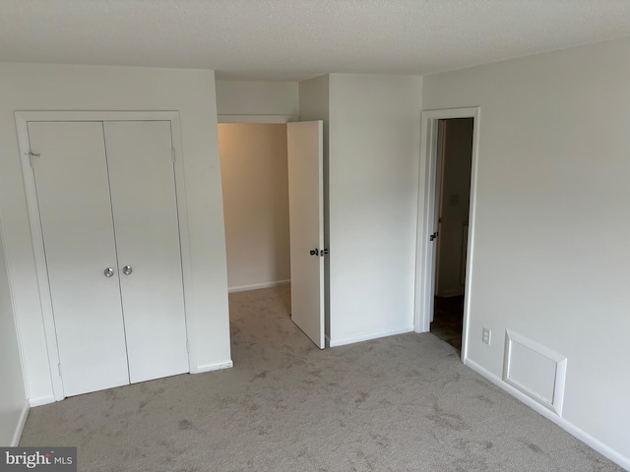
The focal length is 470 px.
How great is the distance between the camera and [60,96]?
10.1 ft

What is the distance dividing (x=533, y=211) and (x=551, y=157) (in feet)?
1.20

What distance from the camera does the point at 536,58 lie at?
290 cm

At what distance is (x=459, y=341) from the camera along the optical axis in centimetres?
425

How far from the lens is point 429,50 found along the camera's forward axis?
271 cm

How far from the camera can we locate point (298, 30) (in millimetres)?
2143

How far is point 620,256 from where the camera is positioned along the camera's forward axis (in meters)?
2.54

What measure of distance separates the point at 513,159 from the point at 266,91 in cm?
221

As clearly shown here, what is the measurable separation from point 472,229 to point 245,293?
302cm

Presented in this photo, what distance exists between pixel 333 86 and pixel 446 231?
7.68 feet

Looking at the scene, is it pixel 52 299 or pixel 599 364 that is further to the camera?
pixel 52 299

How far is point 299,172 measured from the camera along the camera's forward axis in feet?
13.7

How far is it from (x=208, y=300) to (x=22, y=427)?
1439 mm

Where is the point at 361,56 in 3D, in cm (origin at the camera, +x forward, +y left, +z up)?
(289, -29, 110)

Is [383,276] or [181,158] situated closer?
[181,158]

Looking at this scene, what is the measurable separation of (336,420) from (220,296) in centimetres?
131

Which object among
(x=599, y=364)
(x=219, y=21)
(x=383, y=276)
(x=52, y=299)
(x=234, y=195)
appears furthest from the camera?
(x=234, y=195)

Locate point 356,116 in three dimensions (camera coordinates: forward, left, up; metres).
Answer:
(3.85, -0.34, 0.98)

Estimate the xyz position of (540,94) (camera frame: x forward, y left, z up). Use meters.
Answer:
(2.92, -1.40, 0.88)

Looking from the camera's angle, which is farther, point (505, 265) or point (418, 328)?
point (418, 328)

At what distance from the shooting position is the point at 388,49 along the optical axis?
266 centimetres

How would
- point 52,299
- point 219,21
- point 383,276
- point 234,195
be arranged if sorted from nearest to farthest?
point 219,21 < point 52,299 < point 383,276 < point 234,195

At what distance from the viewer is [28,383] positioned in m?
3.32
